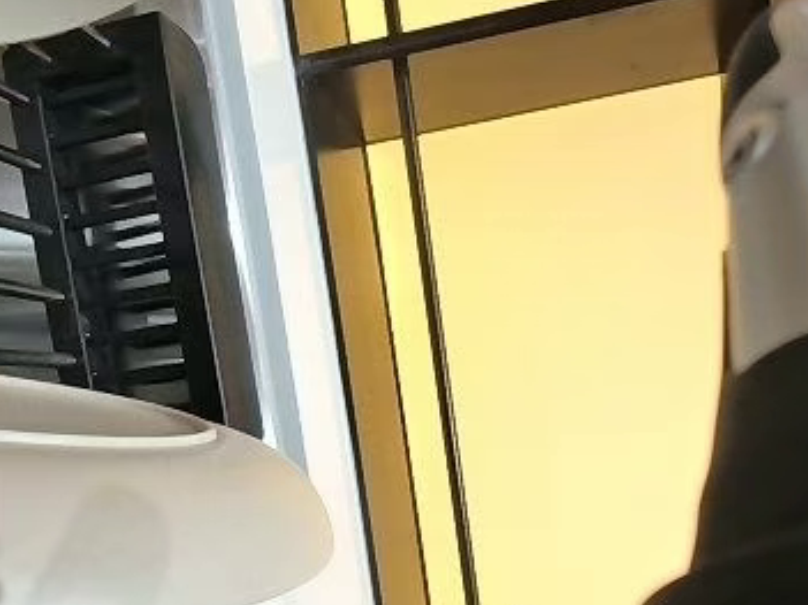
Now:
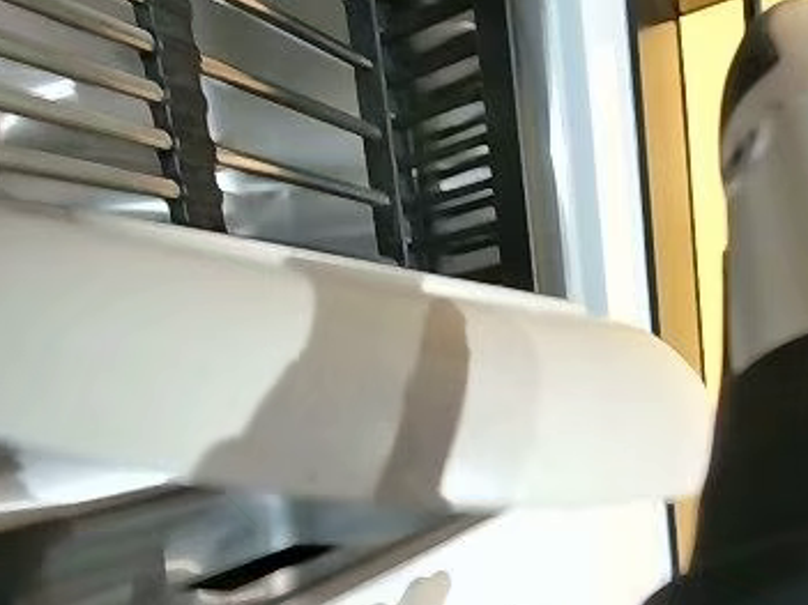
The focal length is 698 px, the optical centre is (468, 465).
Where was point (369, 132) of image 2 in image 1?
[39, 231]
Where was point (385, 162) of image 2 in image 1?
[59, 260]
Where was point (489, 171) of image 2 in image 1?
[168, 273]
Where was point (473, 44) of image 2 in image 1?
[147, 161]
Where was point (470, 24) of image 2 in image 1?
[145, 141]
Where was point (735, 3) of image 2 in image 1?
[404, 139]
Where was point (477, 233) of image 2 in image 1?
[162, 330]
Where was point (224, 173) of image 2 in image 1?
out of view
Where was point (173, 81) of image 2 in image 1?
out of view
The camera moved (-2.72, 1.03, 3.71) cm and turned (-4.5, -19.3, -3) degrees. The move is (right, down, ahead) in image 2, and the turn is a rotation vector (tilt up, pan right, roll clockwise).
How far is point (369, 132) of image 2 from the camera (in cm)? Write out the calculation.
In image 1: (39, 231)
Lens distortion: small
Without the rotation = (39, 231) rotated by (4.5, 19.3, 3) degrees = (321, 188)
Parallax in y = 188 - 132 = 56 px
Pixels from centre = 188 - 465 = -277 px
Depth = (focal length * move down - pixels from centre * move ahead) / parallax = (698 * 1.03 - (-277) * 3.71) / 56 = (718.94 - (-1027.67)) / 56 = 1746.61 / 56 = 31.2 cm
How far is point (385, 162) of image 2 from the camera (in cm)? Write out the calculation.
In image 1: (59, 260)
Lens distortion: small
Without the rotation = (59, 260) rotated by (4.5, 19.3, 3) degrees = (336, 214)
Parallax in y = 214 - 162 = 52 px
Pixels from centre = 214 - 465 = -251 px
Depth = (focal length * move down - pixels from centre * move ahead) / parallax = (698 * 1.03 - (-251) * 3.71) / 52 = (718.94 - (-931.21)) / 52 = 1650.15 / 52 = 31.7 cm
